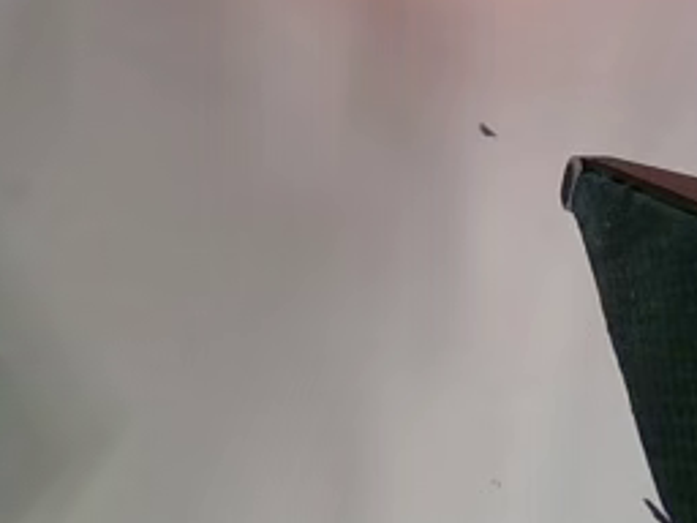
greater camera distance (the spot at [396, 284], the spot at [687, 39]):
the spot at [687, 39]
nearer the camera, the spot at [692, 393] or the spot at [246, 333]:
the spot at [692, 393]
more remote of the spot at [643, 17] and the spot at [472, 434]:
the spot at [643, 17]
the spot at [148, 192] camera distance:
7.0 inches
